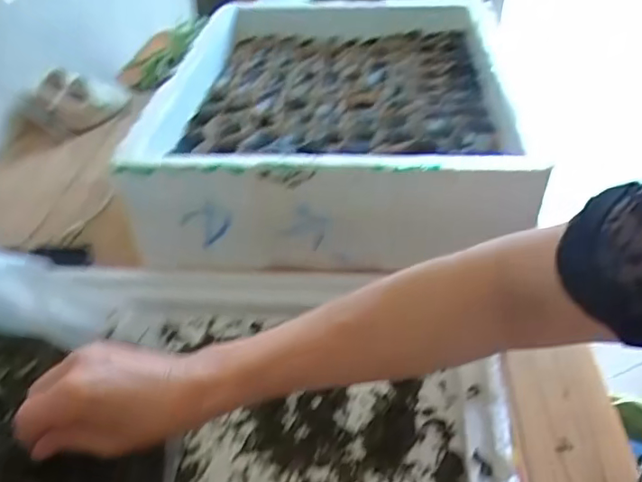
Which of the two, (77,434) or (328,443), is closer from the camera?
(77,434)

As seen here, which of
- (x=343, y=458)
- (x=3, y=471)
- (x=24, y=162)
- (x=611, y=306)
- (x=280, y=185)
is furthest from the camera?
(x=24, y=162)

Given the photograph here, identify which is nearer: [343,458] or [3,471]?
[3,471]

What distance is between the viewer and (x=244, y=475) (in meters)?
0.385

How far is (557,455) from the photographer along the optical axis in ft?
1.364

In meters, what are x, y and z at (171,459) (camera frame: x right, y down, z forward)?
(-0.111, 0.163, 0.392)

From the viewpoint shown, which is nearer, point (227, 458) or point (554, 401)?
point (227, 458)

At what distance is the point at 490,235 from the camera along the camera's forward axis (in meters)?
0.489

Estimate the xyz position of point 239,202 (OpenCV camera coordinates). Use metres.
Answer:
(-0.070, -0.031, 0.477)

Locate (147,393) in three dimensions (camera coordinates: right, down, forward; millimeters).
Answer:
(-105, 93, 324)

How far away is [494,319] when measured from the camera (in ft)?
1.078

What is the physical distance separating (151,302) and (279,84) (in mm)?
329

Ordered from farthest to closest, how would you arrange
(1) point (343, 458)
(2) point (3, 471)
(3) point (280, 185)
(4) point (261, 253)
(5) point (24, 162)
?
(5) point (24, 162), (4) point (261, 253), (3) point (280, 185), (1) point (343, 458), (2) point (3, 471)

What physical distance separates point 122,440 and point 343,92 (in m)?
0.471

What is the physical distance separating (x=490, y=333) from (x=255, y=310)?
9.49 inches

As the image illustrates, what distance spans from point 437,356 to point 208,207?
243mm

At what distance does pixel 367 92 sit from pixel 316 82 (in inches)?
2.53

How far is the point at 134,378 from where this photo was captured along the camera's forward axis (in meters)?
0.322

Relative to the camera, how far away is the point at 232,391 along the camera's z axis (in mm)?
338

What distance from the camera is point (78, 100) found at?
0.854 m

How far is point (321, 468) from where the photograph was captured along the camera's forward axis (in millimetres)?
386

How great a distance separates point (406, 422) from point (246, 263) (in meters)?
0.209

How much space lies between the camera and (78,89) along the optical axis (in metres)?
0.851
